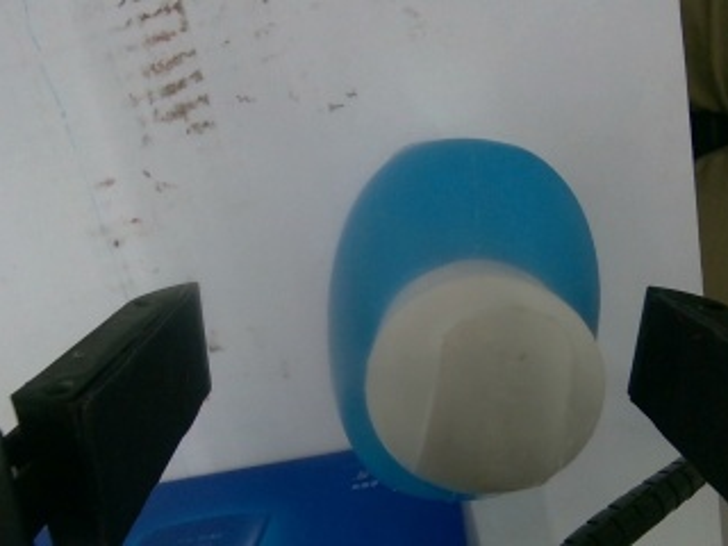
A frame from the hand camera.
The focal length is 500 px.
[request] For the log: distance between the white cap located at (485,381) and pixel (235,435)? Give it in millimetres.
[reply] 251 mm
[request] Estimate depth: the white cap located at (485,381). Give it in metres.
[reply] 0.060 m
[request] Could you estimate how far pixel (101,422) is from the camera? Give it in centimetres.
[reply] 6.4 cm
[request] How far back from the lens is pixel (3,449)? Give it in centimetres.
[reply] 5.9 cm
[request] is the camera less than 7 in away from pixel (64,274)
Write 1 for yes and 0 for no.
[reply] 0
